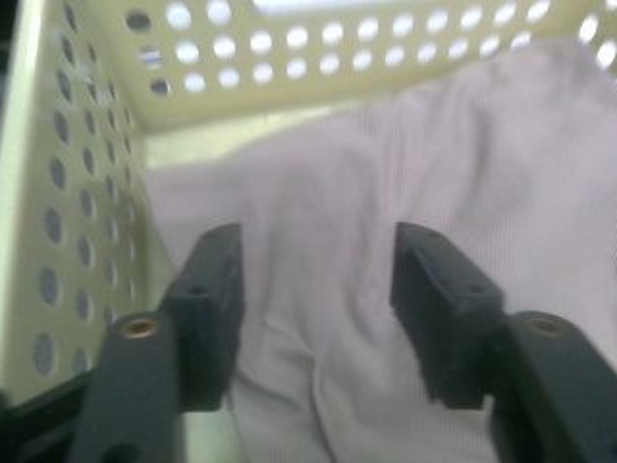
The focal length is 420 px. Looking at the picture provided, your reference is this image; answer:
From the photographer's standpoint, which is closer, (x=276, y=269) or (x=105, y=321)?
(x=105, y=321)

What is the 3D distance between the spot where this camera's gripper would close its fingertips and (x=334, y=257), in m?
0.029

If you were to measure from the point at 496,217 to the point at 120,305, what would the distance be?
124mm

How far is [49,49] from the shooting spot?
107mm

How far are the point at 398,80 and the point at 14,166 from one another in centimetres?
16.6

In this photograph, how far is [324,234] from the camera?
5.59 inches

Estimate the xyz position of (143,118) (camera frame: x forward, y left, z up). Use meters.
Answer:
(0.183, 0.074, 0.051)

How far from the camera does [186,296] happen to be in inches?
2.84

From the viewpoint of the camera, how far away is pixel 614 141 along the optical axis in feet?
0.469

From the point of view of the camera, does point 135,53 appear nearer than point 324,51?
Yes

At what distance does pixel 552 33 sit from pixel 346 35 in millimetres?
94

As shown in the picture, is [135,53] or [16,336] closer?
[16,336]

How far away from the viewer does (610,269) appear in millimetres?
142

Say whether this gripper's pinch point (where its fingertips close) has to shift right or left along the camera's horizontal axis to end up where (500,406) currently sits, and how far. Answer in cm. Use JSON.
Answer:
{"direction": "right", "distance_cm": 2.9}

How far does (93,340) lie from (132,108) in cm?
10.9

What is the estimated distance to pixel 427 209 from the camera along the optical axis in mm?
148

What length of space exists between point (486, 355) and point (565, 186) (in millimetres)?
89

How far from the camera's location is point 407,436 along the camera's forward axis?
0.127 m

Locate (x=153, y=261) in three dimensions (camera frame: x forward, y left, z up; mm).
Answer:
(161, 61, -12)

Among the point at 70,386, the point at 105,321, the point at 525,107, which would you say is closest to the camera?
the point at 70,386

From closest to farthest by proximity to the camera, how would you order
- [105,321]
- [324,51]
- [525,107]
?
[105,321] → [525,107] → [324,51]

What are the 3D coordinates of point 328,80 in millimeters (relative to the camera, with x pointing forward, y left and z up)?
(192, -9, 69)

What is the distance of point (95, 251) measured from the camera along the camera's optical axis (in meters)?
0.116

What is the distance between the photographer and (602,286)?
0.463ft

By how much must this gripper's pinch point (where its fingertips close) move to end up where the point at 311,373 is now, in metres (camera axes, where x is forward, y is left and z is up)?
(0.020, 0.000, -0.038)

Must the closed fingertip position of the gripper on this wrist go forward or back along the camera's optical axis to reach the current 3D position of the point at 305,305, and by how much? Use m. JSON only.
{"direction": "forward", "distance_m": 0.026}
